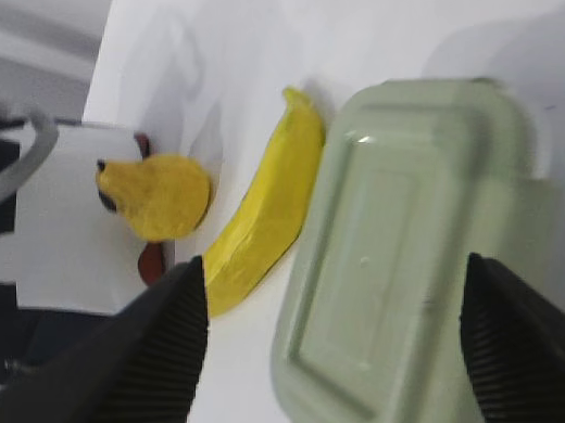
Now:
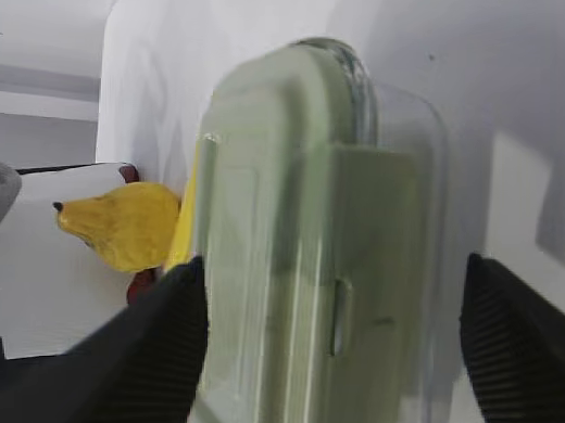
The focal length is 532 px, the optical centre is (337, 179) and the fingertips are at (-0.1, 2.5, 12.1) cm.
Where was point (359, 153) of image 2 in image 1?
[531, 182]
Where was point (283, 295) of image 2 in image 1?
[445, 287]
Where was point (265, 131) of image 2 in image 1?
[437, 149]
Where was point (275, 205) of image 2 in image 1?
[446, 212]
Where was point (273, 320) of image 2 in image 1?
[432, 305]
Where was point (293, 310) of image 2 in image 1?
[452, 300]
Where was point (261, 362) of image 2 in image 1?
[411, 336]
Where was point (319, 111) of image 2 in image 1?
[505, 143]
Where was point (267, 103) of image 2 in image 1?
[441, 126]
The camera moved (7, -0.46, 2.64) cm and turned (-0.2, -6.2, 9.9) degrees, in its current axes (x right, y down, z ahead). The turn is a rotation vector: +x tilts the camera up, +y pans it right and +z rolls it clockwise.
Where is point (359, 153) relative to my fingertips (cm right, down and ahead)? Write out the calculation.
Match in image 1: (531, 182)
Lens distortion: small
Corrected for the turn = (531, 182) rotated by (0.2, 6.2, -9.9) degrees = (596, 140)
Shift in x = 596 − 359 = 237 px
Pixels from centre = 596 − 337 = 259 px
Depth = (focal length × move right − pixels from centre × move ahead) / shift = (532 × 7 − 259 × 2.64) / 237 = (3724 − 683.76) / 237 = 3040.24 / 237 = 12.8 cm
Right of the camera = (x − centre x) × depth / focal length = (359 − 337) × 12.8 / 532 = 0.5 cm
Down from the camera = (y − centre y) × depth / focal length = (153 − 179) × 12.8 / 532 = -0.6 cm
Offset = (right, down, depth) − fingertips = (0.5, -0.6, 12.8) − (-0.1, 2.5, 12.1) = (0.6, -3.1, 0.7) cm
If I closed now, would that point be between the fingertips? no
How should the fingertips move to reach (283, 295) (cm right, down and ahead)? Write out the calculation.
Match in image 1: (445, 287)
Lens distortion: small
Corrected for the turn = (445, 287) rotated by (0.2, 6.2, -9.9) degrees = (524, 262)
Shift in x = 524 − 283 = 241 px
Pixels from centre = 524 − 337 = 187 px
Depth = (focal length × move right − pixels from centre × move ahead) / shift = (532 × 7 − 187 × 2.64) / 241 = (3724 − 493.68) / 241 = 3230.32 / 241 = 13.4 cm
Right of the camera = (x − centre x) × depth / focal length = (283 − 337) × 13.4 / 532 = -1.4 cm
Down from the camera = (y − centre y) × depth / focal length = (295 − 179) × 13.4 / 532 = 2.9 cm
Offset = (right, down, depth) − fingertips = (-1.4, 2.9, 13.4) − (-0.1, 2.5, 12.1) = (-1.3, 0.4, 1.3) cm
If I closed now, would that point be between the fingertips? maybe
